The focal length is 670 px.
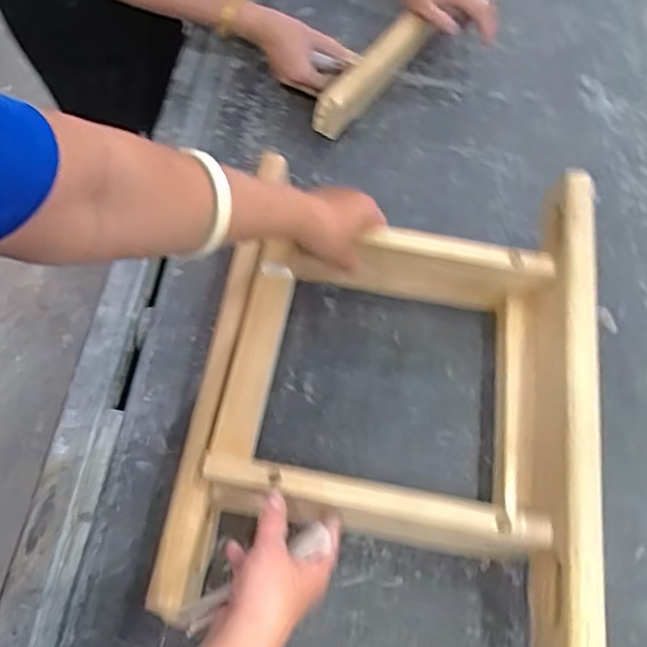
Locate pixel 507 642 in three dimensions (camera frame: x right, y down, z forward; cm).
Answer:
(15.9, 27.6, 57.9)

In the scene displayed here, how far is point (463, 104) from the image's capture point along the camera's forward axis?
0.96 metres

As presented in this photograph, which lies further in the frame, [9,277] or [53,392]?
[9,277]

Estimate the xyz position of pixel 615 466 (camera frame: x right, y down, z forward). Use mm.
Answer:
(293, 144, 679)

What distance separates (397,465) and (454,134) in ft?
1.57

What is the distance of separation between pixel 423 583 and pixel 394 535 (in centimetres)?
4.9

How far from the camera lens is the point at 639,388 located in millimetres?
718

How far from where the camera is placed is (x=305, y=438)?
2.219ft

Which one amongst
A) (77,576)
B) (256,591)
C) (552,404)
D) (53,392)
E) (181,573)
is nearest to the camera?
(256,591)

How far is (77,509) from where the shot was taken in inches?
24.81

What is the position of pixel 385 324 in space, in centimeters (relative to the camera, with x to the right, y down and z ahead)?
(6.9, 0.1, 74.5)

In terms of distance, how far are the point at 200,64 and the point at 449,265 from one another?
544mm

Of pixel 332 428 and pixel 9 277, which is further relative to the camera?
pixel 9 277

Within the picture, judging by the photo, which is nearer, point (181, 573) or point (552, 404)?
point (181, 573)

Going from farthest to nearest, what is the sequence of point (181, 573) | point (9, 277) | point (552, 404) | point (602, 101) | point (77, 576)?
point (9, 277) > point (602, 101) > point (552, 404) > point (77, 576) > point (181, 573)

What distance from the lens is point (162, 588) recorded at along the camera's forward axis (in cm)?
52.7

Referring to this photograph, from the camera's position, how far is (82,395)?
27.15 inches

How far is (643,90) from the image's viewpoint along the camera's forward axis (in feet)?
3.20

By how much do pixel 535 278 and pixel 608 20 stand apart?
0.62 metres

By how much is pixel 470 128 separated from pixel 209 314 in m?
0.46

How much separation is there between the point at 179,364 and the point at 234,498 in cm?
17.3

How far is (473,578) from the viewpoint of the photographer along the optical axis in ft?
2.00

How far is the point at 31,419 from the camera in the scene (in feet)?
4.72
